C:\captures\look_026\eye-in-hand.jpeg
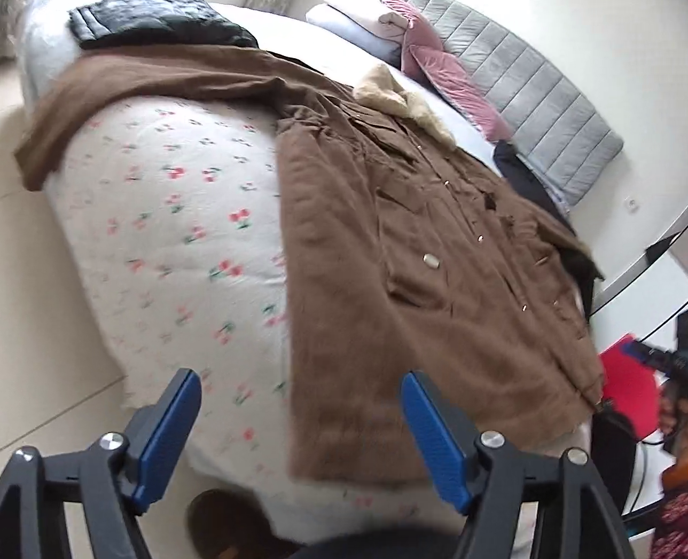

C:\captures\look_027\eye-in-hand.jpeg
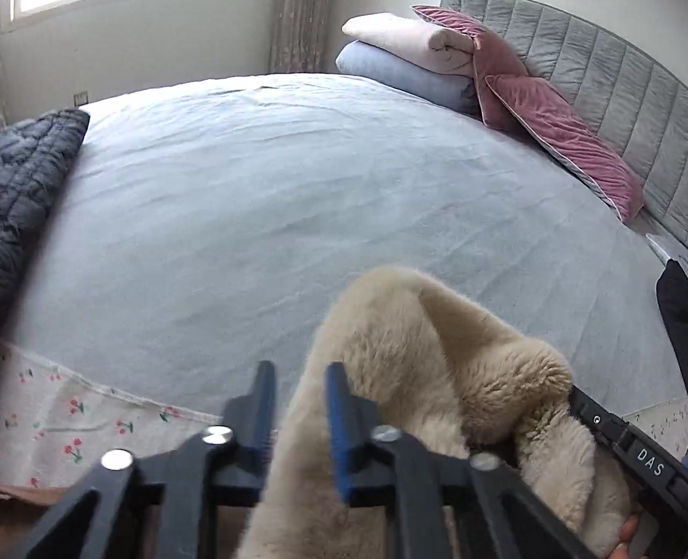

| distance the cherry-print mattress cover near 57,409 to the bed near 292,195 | 12.3 inches |
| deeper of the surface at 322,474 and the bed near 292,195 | The bed near 292,195 |
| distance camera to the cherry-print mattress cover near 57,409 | 5.3 inches |
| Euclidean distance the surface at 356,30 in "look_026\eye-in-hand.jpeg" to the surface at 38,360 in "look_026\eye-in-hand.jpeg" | 76.3 inches |
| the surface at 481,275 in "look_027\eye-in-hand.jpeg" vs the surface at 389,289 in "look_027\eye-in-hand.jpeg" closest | The surface at 389,289 in "look_027\eye-in-hand.jpeg" |
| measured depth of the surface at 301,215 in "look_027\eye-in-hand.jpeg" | 13.2 inches |
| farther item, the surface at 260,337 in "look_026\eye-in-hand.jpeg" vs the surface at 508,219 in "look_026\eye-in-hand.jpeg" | The surface at 508,219 in "look_026\eye-in-hand.jpeg" |
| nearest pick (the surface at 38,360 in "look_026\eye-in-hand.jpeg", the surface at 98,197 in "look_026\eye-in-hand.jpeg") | The surface at 98,197 in "look_026\eye-in-hand.jpeg" |
